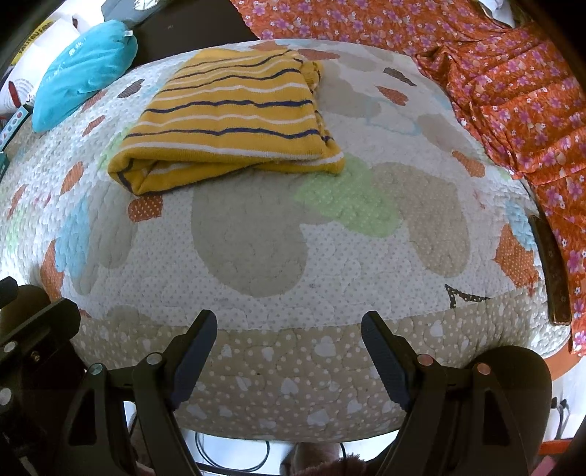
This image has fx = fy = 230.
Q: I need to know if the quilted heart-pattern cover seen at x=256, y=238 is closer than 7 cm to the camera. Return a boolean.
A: False
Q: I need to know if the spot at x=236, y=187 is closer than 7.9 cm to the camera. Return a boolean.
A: False
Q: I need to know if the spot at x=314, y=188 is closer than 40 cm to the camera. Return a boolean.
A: True
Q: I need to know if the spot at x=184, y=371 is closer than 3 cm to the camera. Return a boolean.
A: False
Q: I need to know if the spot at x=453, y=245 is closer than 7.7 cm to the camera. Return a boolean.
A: False
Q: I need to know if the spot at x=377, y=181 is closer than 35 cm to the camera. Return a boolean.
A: True
